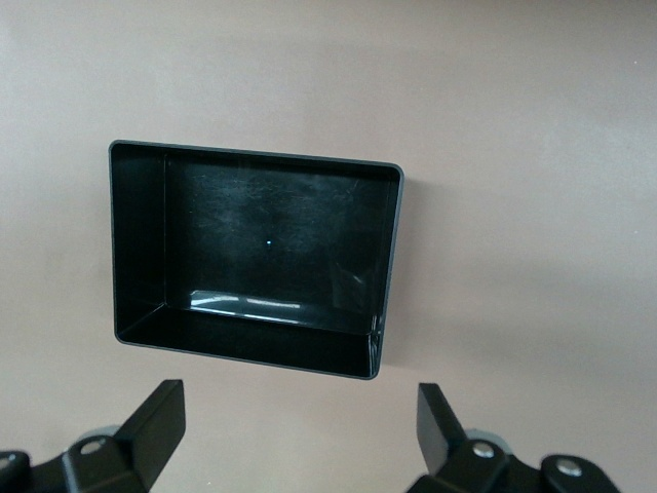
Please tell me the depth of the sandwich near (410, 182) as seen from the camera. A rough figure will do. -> Sandwich not visible.
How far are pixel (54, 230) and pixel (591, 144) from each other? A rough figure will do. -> 28 inches.
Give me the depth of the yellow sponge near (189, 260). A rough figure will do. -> No yellow sponge in this image.
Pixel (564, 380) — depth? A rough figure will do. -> 20 inches.
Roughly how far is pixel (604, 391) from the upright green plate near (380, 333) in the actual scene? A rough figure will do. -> No upright green plate in this image.
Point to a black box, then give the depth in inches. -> (258, 156), 18 inches
